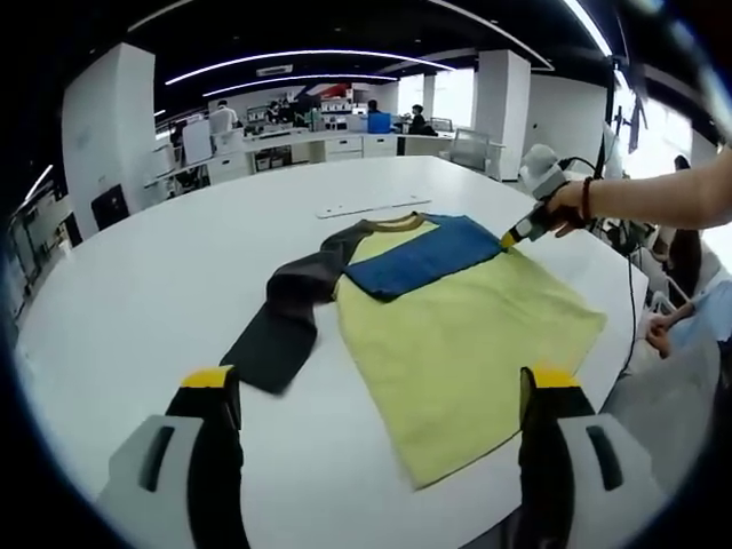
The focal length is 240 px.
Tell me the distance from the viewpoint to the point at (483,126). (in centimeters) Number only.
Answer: 353.4
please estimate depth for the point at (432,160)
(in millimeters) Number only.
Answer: 1073
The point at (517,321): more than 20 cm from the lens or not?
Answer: Yes.
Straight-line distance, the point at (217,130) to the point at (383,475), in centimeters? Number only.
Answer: 269.6
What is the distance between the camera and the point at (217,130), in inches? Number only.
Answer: 67.1
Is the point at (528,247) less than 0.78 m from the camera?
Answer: Yes.
